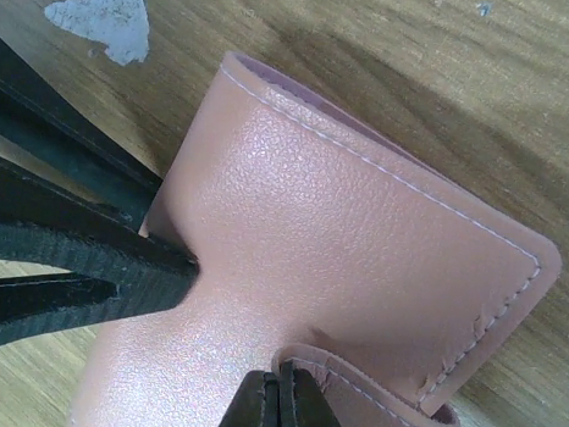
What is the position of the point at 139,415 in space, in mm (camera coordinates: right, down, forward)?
(-35, 50, 114)

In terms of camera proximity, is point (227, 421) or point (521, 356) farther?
point (521, 356)

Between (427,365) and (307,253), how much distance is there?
3.1 cm

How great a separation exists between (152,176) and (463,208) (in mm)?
69

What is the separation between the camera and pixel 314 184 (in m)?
0.091

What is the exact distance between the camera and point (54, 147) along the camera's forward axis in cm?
9.9

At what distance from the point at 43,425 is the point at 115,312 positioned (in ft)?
0.286

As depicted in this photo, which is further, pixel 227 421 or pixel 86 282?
pixel 86 282

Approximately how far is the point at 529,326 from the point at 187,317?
7.4 cm

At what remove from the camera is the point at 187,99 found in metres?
0.118

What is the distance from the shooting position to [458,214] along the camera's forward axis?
0.274 ft

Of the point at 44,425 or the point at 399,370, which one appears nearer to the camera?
the point at 399,370

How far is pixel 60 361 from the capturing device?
14.8 centimetres

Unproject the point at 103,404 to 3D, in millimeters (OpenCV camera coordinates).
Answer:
(-46, 48, 117)

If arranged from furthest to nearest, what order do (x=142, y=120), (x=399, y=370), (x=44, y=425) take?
(x=44, y=425) → (x=142, y=120) → (x=399, y=370)

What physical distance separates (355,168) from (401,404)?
0.047 m

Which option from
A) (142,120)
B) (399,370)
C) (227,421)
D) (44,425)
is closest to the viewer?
(227,421)

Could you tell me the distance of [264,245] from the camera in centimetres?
9.8

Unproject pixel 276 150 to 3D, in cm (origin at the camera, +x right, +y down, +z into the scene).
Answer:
(-0.2, -1.2, 9.3)

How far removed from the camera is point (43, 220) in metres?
0.077

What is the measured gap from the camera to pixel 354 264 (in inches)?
3.60

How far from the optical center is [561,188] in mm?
93

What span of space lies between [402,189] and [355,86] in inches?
1.16
